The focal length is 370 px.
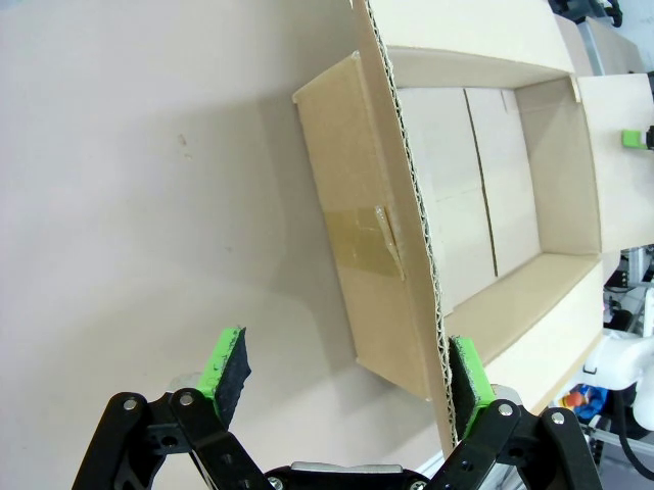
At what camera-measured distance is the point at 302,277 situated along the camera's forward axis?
0.312 metres

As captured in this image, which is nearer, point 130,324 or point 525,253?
point 130,324

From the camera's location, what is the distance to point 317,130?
28.3 cm

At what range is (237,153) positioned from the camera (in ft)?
0.925

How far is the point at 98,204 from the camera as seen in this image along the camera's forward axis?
9.01 inches

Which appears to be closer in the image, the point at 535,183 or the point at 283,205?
the point at 283,205

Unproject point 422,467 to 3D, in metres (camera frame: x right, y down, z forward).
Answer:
(0.104, 0.240, 0.383)

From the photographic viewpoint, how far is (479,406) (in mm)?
99

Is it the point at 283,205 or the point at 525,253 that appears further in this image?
the point at 525,253

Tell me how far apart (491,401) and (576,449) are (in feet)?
0.102

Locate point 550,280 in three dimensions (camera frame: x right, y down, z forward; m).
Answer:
(0.248, 0.018, 0.375)

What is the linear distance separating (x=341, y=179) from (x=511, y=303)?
22.2cm

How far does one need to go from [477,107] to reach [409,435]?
0.391 metres

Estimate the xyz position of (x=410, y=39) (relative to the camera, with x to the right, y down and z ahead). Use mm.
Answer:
(51, -151, 213)

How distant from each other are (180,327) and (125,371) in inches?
2.19

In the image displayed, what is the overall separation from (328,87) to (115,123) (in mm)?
164

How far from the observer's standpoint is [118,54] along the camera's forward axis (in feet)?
0.746

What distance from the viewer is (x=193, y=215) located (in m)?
0.266

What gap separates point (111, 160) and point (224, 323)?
15.3 cm

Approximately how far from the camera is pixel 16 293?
0.195 metres

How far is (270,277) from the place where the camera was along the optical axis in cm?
29.7
